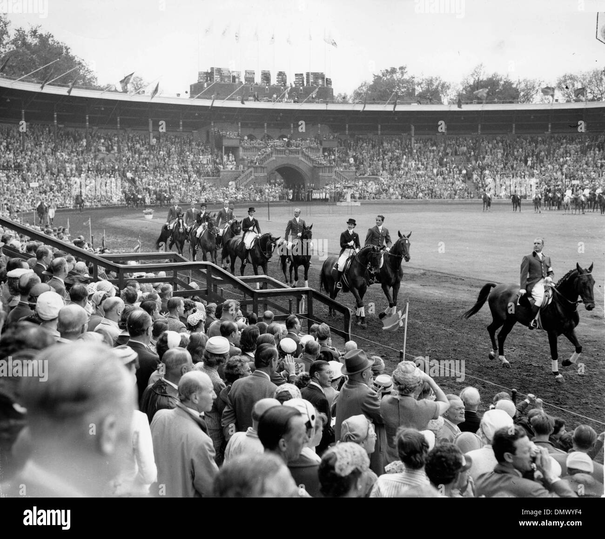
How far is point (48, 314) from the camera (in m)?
4.984
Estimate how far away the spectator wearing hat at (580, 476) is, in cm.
419.5
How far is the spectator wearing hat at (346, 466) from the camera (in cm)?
295.9
